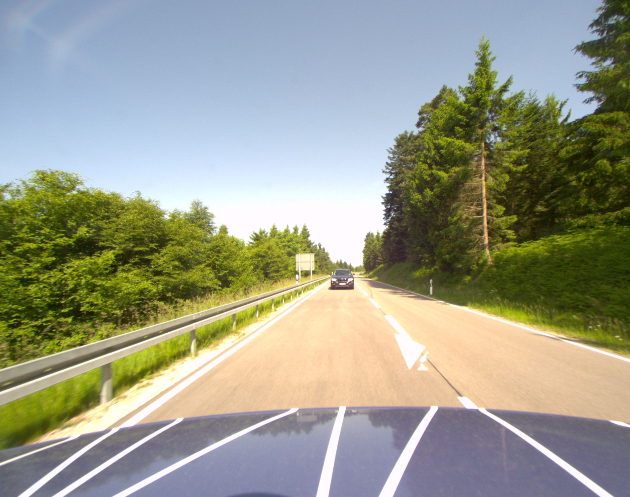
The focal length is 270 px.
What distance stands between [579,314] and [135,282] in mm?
15169

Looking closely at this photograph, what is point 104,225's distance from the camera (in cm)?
1337

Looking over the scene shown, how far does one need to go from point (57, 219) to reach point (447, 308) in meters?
16.4

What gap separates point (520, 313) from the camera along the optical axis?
10.2 metres

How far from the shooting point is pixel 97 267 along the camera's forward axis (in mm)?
10975

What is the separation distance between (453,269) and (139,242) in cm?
2021

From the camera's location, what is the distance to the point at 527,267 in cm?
1226

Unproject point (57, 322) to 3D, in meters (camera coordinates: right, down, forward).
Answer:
(-9.77, 2.93, 11.34)

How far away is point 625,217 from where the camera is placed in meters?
11.8

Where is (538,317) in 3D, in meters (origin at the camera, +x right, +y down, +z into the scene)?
(8.38, 2.56, 9.13)

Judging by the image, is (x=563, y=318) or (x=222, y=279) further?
(x=222, y=279)

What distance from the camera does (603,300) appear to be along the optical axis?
7.53 metres

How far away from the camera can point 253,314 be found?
30.9 ft

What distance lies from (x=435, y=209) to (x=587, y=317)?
11.2 meters

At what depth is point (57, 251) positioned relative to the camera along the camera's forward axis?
11410mm

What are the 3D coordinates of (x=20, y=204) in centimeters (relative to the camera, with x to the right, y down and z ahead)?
(-1068, -154, 1137)

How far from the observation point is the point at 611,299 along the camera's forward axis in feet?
23.4

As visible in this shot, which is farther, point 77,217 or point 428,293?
point 428,293

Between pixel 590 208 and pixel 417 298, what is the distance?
10.4m

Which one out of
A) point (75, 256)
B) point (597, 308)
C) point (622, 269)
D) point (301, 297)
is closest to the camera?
point (597, 308)

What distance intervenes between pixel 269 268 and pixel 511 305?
2835 cm

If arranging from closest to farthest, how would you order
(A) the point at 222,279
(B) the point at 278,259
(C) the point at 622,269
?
(C) the point at 622,269, (A) the point at 222,279, (B) the point at 278,259
